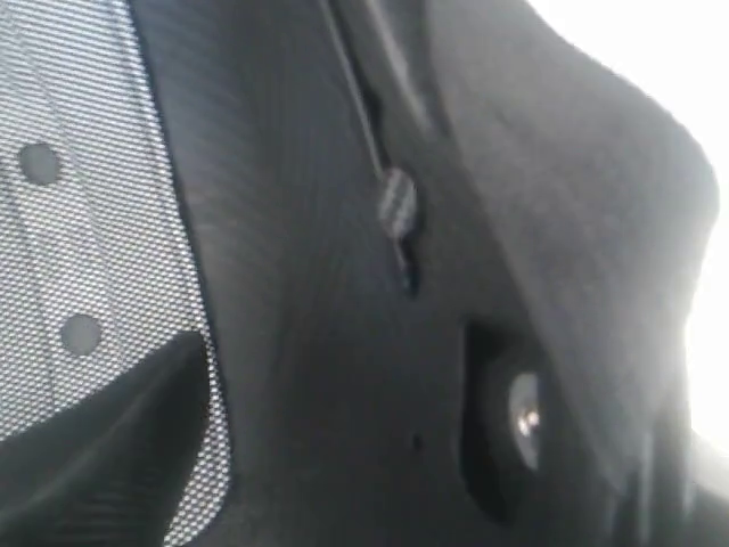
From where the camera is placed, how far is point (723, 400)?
7.72 inches
